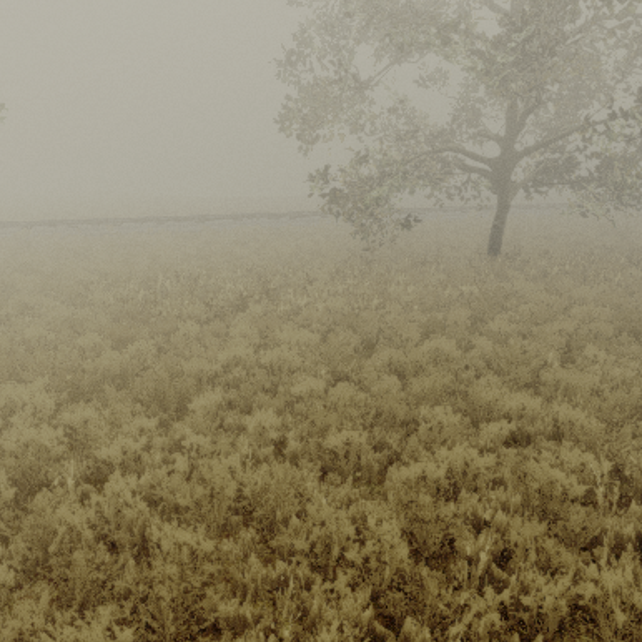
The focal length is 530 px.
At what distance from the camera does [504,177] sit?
704 inches

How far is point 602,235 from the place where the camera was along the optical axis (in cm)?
2453

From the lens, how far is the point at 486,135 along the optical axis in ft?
61.3

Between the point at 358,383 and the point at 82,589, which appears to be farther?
the point at 358,383

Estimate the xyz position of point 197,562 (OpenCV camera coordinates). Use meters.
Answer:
(-1.06, 2.02, 4.51)

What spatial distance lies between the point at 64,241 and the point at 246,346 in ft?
50.5

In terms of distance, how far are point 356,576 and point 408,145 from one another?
19.7m

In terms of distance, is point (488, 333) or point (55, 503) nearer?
point (55, 503)

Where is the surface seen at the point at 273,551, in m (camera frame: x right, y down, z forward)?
(-0.47, 2.16, 5.14)

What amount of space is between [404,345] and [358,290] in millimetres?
3269

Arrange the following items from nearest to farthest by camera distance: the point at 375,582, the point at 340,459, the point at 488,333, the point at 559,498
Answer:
the point at 375,582
the point at 559,498
the point at 340,459
the point at 488,333

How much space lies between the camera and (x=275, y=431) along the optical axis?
704 centimetres

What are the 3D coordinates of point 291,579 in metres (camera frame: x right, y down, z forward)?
(-0.26, 2.08, 4.42)

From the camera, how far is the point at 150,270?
15300 mm

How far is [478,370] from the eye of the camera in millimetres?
9616

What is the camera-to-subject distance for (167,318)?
1100 cm

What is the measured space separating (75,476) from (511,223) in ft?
93.6

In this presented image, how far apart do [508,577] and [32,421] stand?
573 cm

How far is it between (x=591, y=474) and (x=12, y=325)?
10.8 meters

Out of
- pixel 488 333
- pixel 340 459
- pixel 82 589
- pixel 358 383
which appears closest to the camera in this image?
pixel 82 589

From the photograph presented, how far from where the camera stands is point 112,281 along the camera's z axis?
44.7 ft

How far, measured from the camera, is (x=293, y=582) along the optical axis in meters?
4.73

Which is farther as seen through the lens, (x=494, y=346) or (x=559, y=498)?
(x=494, y=346)
